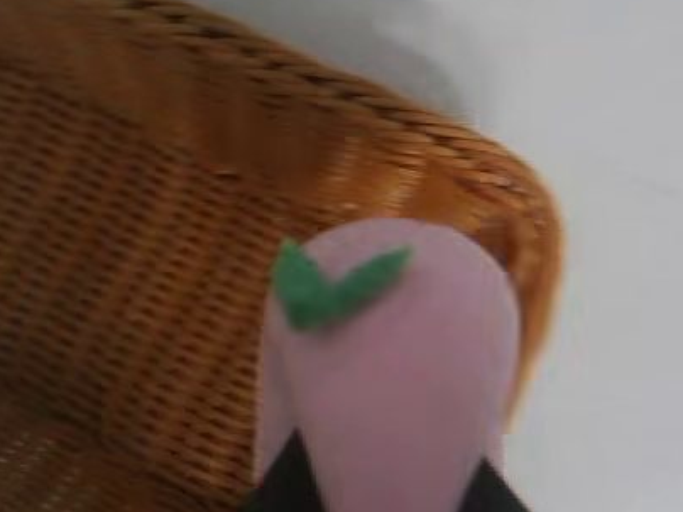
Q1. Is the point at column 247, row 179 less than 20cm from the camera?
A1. No

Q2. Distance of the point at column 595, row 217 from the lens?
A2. 27.1cm

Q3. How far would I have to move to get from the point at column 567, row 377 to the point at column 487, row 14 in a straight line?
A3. 11.9cm

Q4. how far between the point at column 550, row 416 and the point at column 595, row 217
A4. 6.4cm

